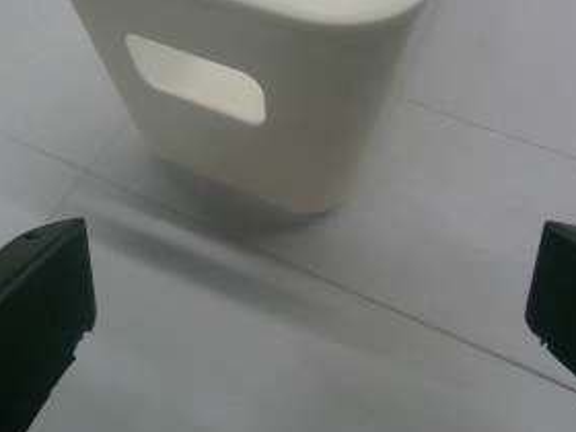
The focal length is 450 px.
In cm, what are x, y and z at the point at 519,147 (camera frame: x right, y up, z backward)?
(9.7, 2.9, -19.2)

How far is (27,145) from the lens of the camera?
0.612 ft

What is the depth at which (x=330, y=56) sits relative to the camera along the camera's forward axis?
91 mm

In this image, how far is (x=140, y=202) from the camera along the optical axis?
0.576 ft

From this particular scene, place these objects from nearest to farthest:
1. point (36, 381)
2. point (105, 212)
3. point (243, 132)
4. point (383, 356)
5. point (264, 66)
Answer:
point (36, 381)
point (264, 66)
point (243, 132)
point (383, 356)
point (105, 212)

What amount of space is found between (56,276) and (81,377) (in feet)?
0.293

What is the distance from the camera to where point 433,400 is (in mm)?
147

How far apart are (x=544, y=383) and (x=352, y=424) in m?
0.065

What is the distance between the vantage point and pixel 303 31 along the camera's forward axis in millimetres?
86

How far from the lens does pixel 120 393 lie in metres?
0.144

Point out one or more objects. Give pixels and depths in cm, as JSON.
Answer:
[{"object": "tabletop", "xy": [490, 89], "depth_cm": 20.6}]

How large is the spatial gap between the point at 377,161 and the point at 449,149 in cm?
3.2

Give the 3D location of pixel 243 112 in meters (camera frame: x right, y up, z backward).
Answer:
(-0.019, 0.045, -0.193)

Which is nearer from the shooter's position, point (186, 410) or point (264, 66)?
point (264, 66)

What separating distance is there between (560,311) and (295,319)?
0.289 feet

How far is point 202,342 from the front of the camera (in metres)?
0.153

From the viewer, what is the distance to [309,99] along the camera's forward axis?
4.14 inches

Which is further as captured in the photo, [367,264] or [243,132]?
[367,264]
